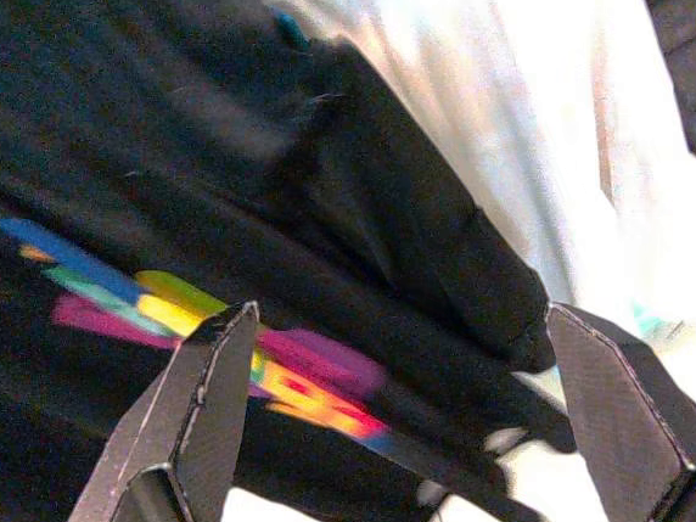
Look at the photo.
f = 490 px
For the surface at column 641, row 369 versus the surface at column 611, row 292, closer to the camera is the surface at column 641, row 369.
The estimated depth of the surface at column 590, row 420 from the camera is 0.095 metres.
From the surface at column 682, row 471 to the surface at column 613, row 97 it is 0.292 metres.
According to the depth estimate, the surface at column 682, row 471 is 0.067 metres from the camera.
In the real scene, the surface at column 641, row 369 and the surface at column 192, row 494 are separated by 0.074 metres, point to point.
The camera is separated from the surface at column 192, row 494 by 0.075 metres.
